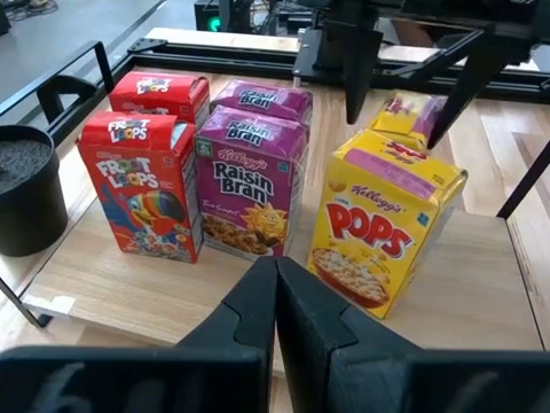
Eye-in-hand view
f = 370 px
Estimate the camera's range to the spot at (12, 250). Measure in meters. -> 0.36 meters
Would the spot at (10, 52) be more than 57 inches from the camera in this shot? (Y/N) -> Y
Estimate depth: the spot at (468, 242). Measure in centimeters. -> 35 centimeters
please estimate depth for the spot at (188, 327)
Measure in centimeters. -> 28 centimeters
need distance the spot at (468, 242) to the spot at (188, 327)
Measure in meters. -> 0.26 meters
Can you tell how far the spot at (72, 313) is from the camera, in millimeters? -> 284 millimeters
